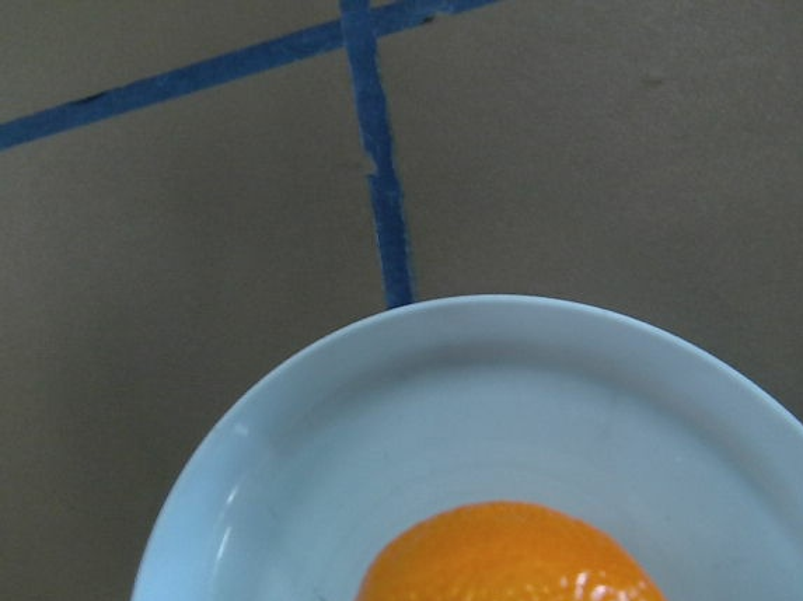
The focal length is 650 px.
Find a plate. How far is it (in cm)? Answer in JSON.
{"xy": [430, 406], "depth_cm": 17.8}
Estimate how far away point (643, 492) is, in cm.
16.5
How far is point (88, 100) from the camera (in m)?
0.22
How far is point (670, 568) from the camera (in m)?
0.16
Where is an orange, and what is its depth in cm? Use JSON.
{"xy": [493, 587], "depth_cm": 12.2}
